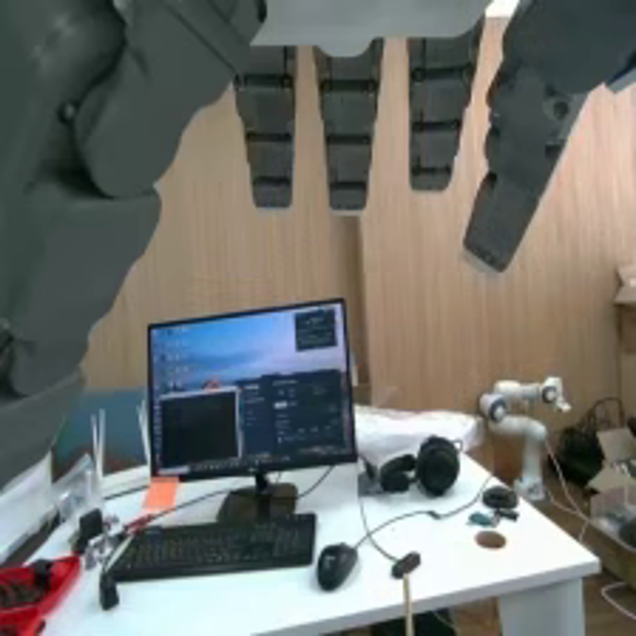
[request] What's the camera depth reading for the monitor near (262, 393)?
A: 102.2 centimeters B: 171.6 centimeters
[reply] A: 102.2 centimeters
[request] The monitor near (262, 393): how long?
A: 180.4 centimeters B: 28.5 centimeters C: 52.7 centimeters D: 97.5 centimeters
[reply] C: 52.7 centimeters
